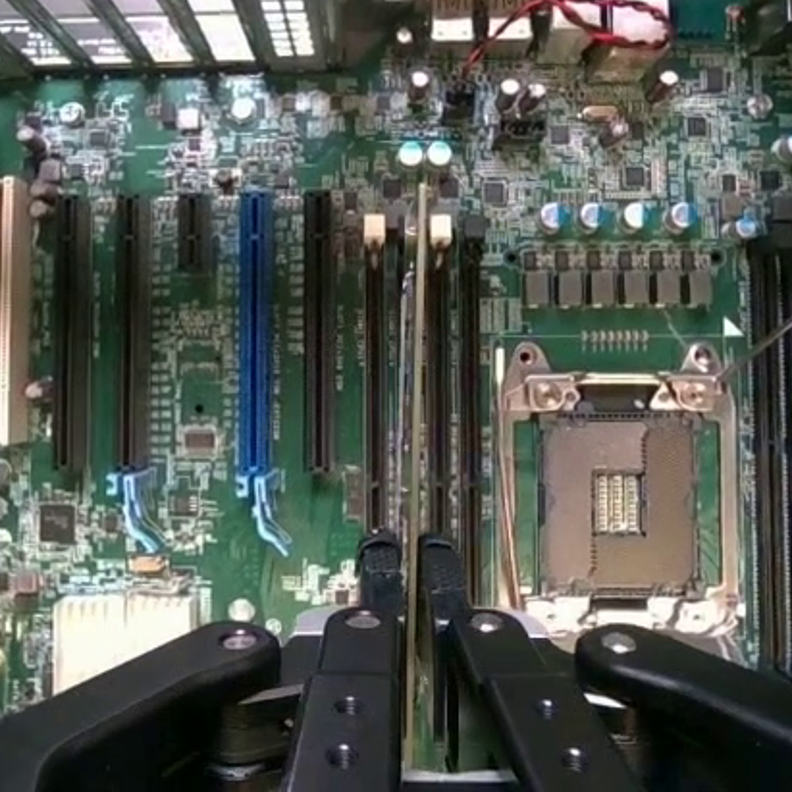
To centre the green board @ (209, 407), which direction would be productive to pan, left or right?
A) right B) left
B) left
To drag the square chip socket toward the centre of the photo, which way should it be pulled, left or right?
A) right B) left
B) left
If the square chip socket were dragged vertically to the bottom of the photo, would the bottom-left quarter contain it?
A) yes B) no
B) no
